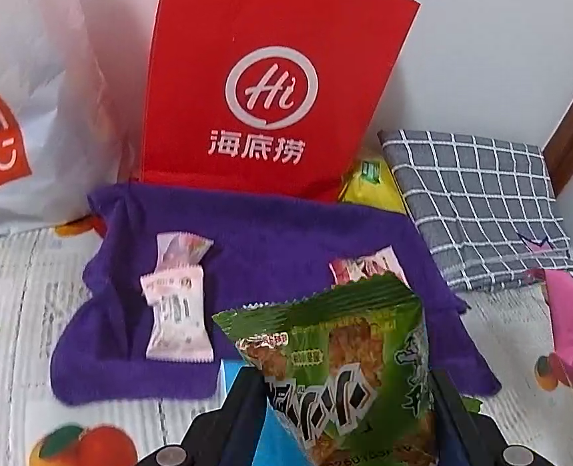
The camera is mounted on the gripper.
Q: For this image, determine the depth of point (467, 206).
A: around 0.514 m
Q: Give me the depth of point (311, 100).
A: around 0.373 m
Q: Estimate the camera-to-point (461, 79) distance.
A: around 0.524 m
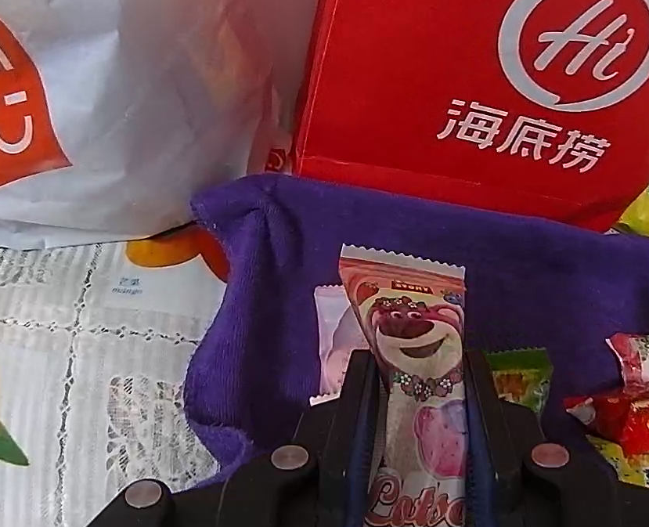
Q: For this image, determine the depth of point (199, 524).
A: around 0.072 m
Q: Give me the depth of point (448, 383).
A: around 0.104 m
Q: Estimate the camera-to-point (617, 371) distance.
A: around 0.252 m
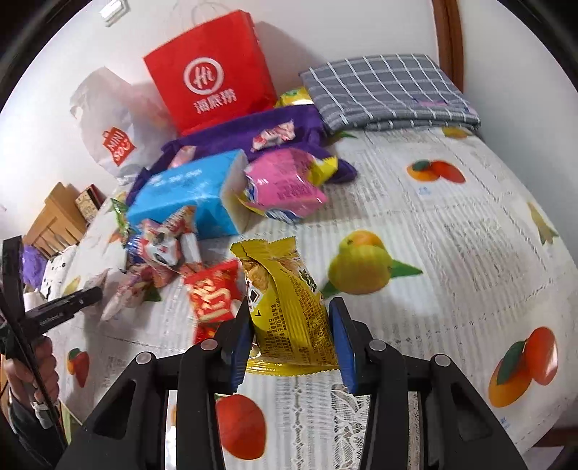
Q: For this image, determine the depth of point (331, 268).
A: around 0.180 m
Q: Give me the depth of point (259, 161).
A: around 0.192 m
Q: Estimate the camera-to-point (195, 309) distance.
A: around 0.153 m
